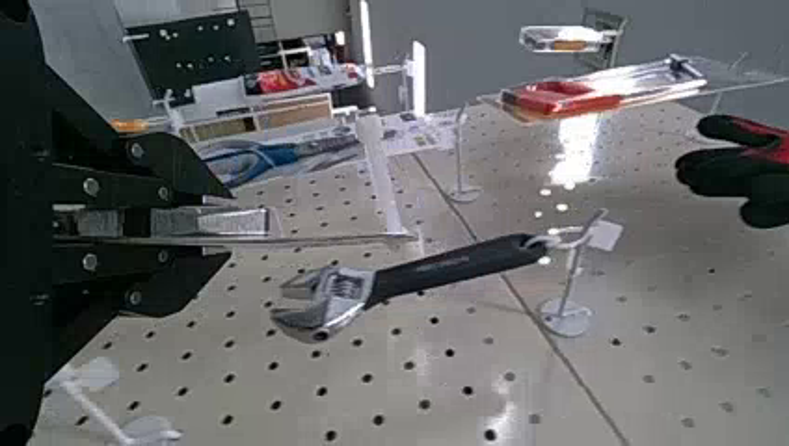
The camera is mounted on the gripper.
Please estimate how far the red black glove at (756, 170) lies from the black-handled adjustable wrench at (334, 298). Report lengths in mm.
269 millimetres
